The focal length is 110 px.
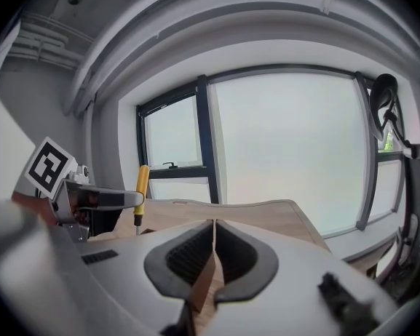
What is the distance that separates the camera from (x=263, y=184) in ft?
3.011

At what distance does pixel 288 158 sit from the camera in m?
0.811

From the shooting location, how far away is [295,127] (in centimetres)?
75.0

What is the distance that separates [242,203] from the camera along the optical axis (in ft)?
3.310

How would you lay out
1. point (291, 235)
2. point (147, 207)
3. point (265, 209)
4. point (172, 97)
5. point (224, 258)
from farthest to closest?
point (172, 97) > point (147, 207) > point (265, 209) > point (291, 235) > point (224, 258)

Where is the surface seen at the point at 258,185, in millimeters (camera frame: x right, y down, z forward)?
(433, 163, 936)

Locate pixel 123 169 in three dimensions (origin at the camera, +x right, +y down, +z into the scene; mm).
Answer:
(-961, 16, 1048)

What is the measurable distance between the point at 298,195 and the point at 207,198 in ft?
2.867

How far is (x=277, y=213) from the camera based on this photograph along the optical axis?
1.397 ft

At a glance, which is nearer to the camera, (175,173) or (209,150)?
(209,150)

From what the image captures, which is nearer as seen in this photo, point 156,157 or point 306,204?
point 306,204

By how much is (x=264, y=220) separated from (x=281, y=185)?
2.042ft

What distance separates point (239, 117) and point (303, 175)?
0.768 m

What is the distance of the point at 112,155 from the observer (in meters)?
1.074

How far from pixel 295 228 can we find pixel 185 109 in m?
1.240

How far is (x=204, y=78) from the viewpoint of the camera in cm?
85.4

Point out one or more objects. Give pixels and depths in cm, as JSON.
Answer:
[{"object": "screwdriver", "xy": [141, 190], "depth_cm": 18.0}]

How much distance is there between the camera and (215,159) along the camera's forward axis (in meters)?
0.946
